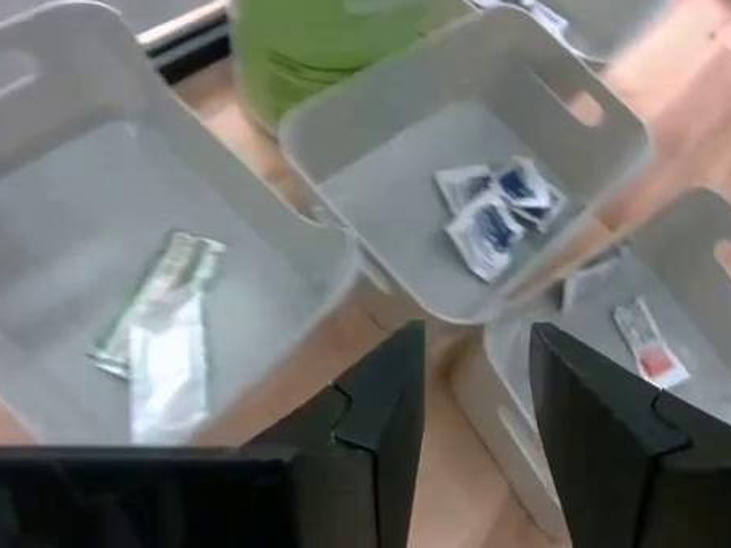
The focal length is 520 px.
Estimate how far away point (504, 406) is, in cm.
24.1
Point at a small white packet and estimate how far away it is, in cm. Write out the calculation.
Location: (486, 233)
Edge pixels: (462, 209), (510, 258)
Size in pixels = √((510 − 462)² + (258 − 209)²) = 69 px
Real size ≈ 4.6 cm
Distance = focal length × real size / size in pixels = 520 × 4.6 / 69 = 34.7 cm
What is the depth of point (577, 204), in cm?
37.0
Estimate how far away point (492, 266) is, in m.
0.335
